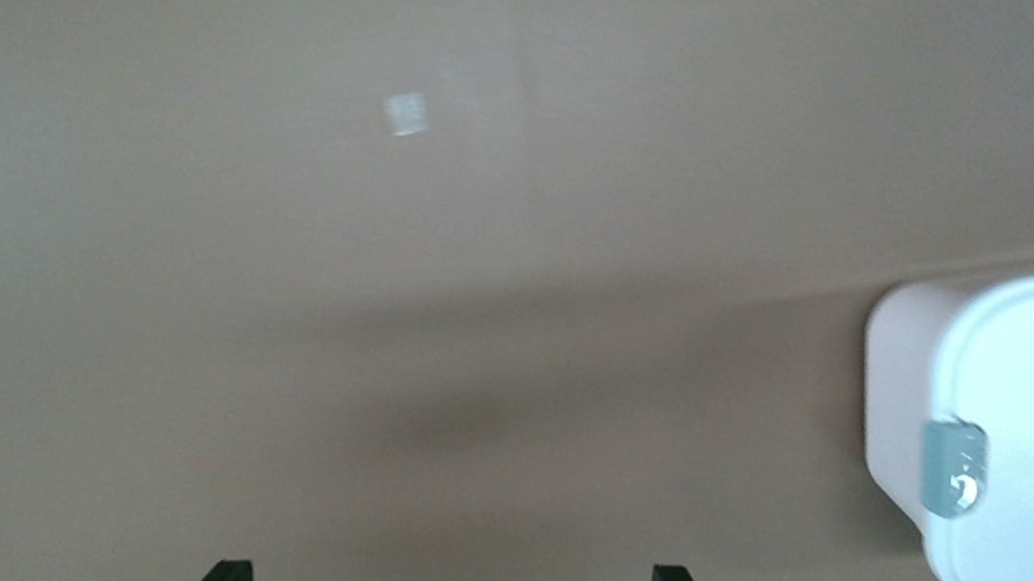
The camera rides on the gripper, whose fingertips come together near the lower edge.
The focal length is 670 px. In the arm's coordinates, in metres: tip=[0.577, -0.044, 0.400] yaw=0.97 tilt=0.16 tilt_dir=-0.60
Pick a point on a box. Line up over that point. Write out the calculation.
Box: at (970, 441)
Going straight down, the gripper lands at: (484, 283)
Error right in the image ~ 0.312 m
Error up in the image ~ -0.083 m
Image right, in the arm's axes = (cos(yaw), sin(yaw)) = (cos(0.97), sin(0.97)) = (0.565, 0.825)
Image up, in the arm's axes = (-sin(yaw), cos(yaw)) = (-0.825, 0.565)
Move = error right * image right + error up * image up = 0.312 * (0.565, 0.825) + (-0.083) * (-0.825, 0.565) = (0.245, 0.211) m
Goal = tip + move = (0.577, -0.044) + (0.245, 0.211) = (0.822, 0.167) m
Length of the move = sqrt(0.245**2 + 0.211**2) = 0.323 m
Lined up already (within 0.02 m)? 0.323 >= 0.02, so no
